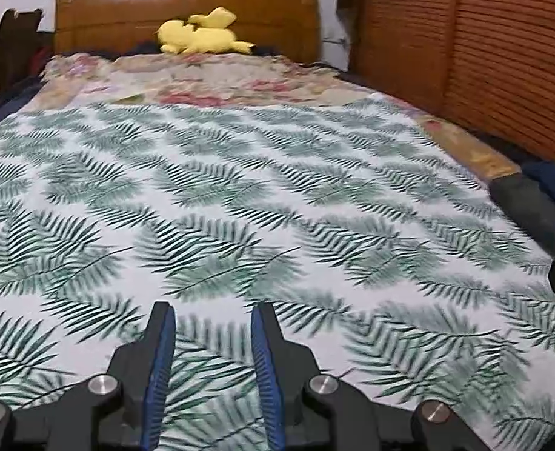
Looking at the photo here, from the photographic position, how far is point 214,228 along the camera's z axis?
0.490 metres

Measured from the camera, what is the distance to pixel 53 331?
0.932ft

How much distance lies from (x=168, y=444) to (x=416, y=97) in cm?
147.9

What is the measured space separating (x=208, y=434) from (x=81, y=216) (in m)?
0.357

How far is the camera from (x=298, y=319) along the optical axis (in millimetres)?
355

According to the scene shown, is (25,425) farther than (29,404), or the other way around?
(29,404)

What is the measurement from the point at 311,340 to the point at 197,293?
0.128 meters

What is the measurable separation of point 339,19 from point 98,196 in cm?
208.8

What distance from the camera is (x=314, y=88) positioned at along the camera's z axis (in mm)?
1382

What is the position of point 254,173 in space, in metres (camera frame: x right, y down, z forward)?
(-0.040, -0.092, 0.660)

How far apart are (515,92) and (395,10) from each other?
30.38 inches

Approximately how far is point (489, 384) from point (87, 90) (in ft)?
4.572

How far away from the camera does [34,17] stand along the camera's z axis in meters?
1.141

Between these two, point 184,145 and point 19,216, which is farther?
point 184,145

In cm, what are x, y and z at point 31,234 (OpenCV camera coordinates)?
(-31.3, 1.3, 40.3)

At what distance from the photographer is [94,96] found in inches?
42.02

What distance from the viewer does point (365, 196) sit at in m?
0.621

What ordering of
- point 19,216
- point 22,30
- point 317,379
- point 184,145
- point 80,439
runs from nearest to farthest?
1. point 80,439
2. point 317,379
3. point 19,216
4. point 184,145
5. point 22,30

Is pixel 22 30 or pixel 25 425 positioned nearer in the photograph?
pixel 25 425

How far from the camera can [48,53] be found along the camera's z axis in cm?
141.9

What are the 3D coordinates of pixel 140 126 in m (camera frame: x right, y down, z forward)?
(-0.309, -0.229, 0.791)

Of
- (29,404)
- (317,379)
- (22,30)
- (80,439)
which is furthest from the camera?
(22,30)

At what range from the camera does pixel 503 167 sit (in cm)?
76.1
